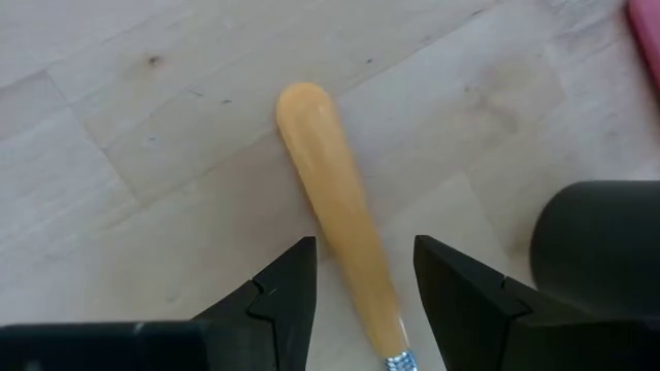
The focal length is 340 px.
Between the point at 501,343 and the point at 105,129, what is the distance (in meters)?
0.113

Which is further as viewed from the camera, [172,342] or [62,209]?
[62,209]

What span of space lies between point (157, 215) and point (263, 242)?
33mm

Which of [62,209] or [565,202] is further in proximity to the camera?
[565,202]

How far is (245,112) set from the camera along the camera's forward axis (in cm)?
10.5

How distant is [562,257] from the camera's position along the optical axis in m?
0.127

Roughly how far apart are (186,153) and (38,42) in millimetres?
47

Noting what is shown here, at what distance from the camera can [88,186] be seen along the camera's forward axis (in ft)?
0.315

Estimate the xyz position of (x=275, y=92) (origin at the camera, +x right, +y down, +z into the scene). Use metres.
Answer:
(-0.018, -0.031, 0.107)

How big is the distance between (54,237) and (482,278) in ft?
0.378

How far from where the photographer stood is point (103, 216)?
0.320ft

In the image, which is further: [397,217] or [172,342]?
[397,217]

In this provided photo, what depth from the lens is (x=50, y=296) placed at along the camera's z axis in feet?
0.314

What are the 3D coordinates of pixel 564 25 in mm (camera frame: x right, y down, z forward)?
(93, -66, 133)

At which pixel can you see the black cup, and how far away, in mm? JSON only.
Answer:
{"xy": [598, 237], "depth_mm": 115}

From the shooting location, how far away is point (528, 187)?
13.4cm

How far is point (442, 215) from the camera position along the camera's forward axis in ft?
0.412

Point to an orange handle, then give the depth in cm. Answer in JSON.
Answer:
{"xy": [330, 175], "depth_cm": 11.0}

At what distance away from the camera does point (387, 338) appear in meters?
0.117
